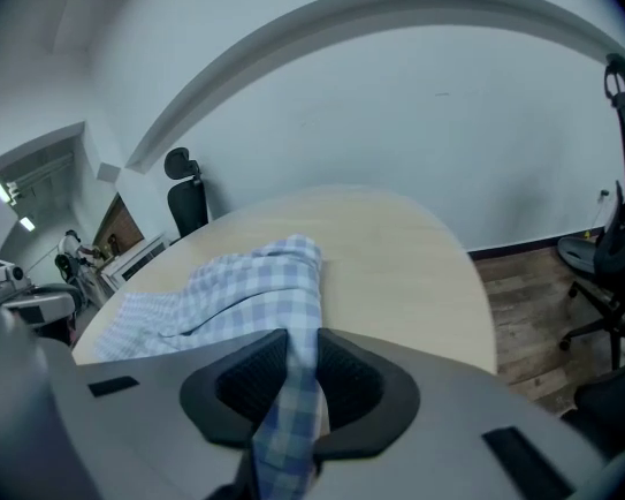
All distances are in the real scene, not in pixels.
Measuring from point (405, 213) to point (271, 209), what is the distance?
420mm

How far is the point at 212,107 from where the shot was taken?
76.6cm

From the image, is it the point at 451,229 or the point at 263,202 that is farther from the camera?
the point at 451,229

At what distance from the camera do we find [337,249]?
26.0 centimetres

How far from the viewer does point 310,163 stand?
0.868m

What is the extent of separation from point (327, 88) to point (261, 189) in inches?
26.28

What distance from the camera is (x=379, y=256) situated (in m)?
0.219

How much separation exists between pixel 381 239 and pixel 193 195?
3.594 feet

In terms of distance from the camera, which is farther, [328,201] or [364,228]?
[328,201]

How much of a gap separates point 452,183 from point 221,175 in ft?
4.507

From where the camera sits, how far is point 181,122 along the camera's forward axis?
842mm

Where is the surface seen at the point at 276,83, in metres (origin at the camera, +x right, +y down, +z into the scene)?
(-0.167, -0.827, 0.654)

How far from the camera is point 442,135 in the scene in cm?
63.0

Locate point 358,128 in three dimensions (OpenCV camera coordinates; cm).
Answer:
(22.5, -57.3, 71.7)

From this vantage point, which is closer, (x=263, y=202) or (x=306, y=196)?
(x=306, y=196)

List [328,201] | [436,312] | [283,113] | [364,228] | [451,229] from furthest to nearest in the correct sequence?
[451,229]
[283,113]
[328,201]
[364,228]
[436,312]

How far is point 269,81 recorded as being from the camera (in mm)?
649

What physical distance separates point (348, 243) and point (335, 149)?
73.0cm

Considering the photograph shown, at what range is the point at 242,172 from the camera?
3.222 ft

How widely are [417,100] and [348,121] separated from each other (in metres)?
0.339

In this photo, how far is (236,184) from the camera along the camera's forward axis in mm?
1043

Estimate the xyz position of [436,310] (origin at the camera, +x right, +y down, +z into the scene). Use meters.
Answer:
(0.112, 0.055, 0.137)

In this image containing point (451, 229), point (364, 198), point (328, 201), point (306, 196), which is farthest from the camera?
point (451, 229)
